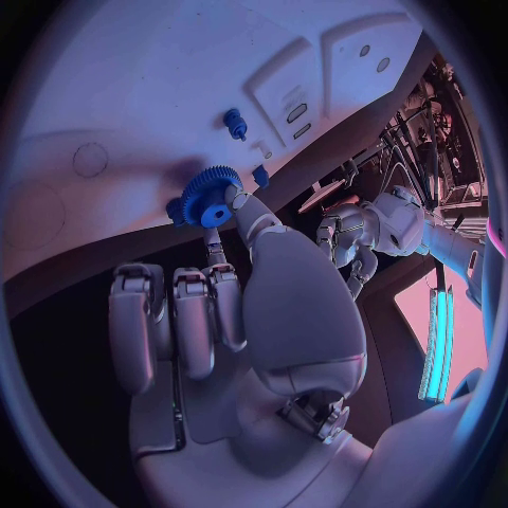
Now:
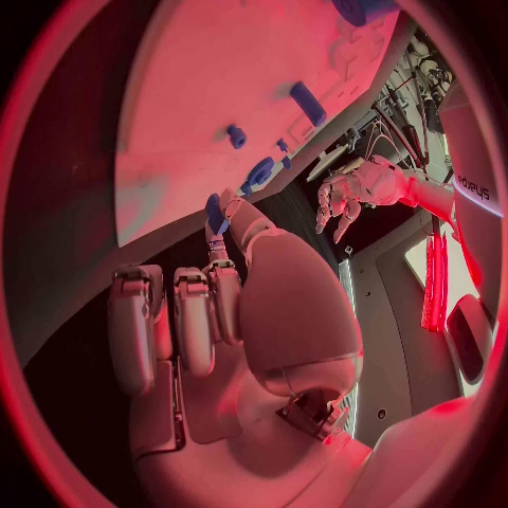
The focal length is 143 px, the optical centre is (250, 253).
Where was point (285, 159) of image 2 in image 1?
[259, 171]
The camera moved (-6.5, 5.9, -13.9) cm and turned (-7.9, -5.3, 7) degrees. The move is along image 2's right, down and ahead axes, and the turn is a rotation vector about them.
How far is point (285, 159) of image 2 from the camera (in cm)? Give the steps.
Match in image 1: (259, 171)
Lens distortion: too large to triangulate
Estimated depth: about 30.9 cm
